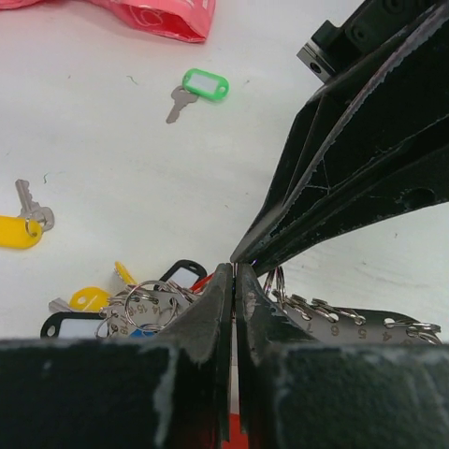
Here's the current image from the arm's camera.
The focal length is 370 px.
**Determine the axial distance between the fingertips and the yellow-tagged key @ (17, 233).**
6.7 cm

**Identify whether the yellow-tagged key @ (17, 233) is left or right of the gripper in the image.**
Left

